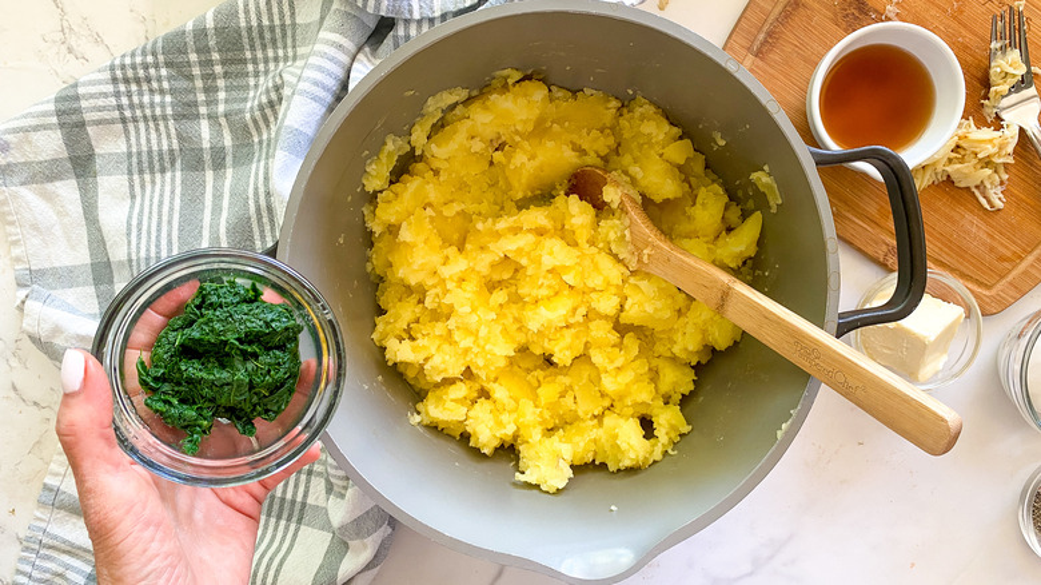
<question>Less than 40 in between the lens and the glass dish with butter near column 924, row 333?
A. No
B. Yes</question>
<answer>B</answer>
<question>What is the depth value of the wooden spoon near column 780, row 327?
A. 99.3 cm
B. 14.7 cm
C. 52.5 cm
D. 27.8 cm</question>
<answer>C</answer>
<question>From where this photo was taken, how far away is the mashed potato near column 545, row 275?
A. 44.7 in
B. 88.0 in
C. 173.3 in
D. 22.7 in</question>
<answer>D</answer>
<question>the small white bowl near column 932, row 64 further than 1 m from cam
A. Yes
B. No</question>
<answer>B</answer>
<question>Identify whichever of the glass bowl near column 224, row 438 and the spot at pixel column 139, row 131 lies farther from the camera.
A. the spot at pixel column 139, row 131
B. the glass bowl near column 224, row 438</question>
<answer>A</answer>
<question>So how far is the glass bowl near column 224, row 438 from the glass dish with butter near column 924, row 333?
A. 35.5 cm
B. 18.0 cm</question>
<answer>A</answer>
